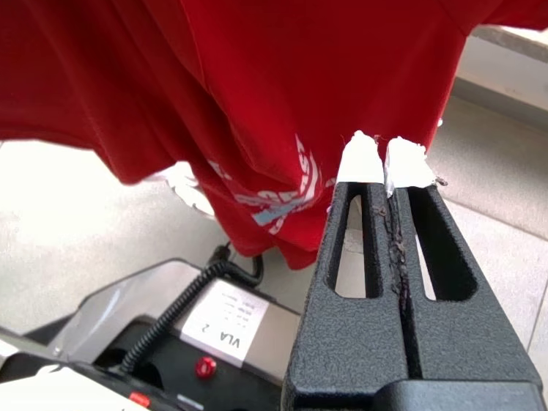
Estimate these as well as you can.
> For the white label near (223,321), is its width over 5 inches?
no
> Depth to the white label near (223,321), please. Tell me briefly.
I'd estimate 27.4 inches.
